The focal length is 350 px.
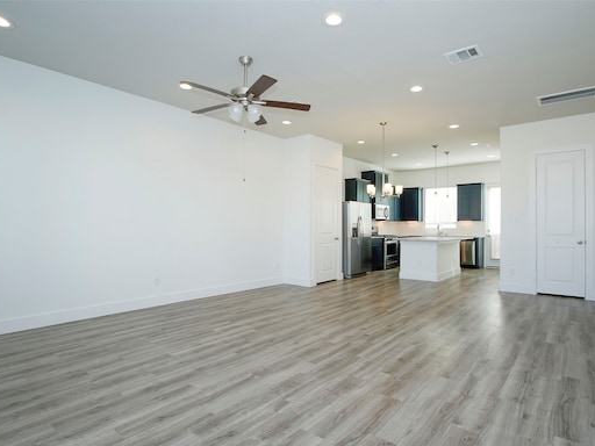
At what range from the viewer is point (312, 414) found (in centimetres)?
218

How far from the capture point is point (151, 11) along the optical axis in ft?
9.98

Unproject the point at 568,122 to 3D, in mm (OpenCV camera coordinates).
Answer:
(4487, -1659, 5420)

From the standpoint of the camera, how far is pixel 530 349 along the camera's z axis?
320 centimetres

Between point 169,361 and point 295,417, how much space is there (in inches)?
57.6

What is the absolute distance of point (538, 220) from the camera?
5688mm

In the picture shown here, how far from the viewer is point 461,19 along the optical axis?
2924mm

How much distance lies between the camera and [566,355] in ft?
9.85

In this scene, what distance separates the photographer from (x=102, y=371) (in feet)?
9.67

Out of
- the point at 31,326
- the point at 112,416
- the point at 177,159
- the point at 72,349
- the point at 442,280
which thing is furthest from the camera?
the point at 442,280

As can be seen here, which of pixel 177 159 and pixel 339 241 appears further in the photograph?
pixel 339 241

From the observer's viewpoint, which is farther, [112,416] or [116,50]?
[116,50]

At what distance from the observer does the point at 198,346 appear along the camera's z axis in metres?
3.47

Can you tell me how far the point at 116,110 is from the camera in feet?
16.0

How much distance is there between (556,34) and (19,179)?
5759 mm

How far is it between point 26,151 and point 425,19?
14.7ft

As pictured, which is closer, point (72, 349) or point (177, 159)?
point (72, 349)

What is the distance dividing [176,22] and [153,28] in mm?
265

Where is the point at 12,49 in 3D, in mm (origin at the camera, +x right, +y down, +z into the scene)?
(-2974, -1821, 3832)

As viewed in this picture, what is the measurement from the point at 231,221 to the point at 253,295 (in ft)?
4.50

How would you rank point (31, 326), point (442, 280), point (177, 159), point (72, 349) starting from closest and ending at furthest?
point (72, 349), point (31, 326), point (177, 159), point (442, 280)

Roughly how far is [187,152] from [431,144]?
5156 millimetres

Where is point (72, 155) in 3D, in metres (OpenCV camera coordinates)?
(-2.76, -0.84, 4.47)
